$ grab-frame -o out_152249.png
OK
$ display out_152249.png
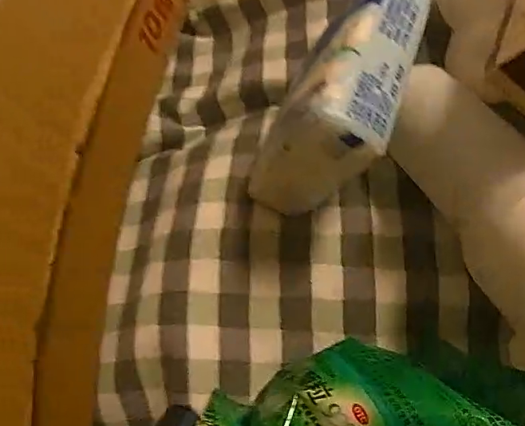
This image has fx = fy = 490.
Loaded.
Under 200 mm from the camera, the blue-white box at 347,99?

Yes

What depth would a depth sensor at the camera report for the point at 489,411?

Looks like 84 mm.

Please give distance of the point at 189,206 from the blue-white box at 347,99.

Close to 72 mm.

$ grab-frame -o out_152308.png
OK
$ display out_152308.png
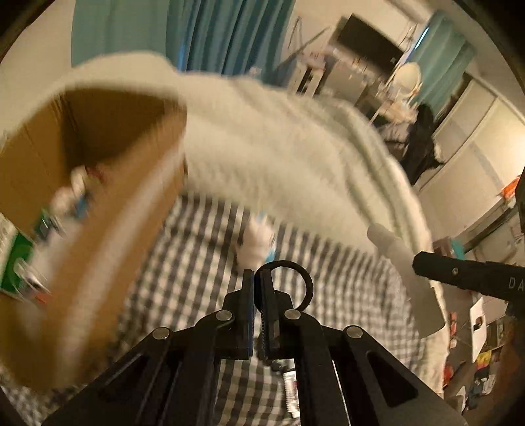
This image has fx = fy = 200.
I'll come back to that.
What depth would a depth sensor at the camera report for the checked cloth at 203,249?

257 mm from the camera.

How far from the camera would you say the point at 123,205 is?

119 mm from the camera.

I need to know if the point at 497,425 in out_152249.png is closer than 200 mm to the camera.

Yes

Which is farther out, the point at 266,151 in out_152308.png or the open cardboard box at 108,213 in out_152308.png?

The point at 266,151 in out_152308.png, I'd say.

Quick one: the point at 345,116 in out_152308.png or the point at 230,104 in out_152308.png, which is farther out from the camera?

My answer is the point at 345,116 in out_152308.png.

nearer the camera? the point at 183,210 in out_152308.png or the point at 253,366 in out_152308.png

The point at 253,366 in out_152308.png, it seems.

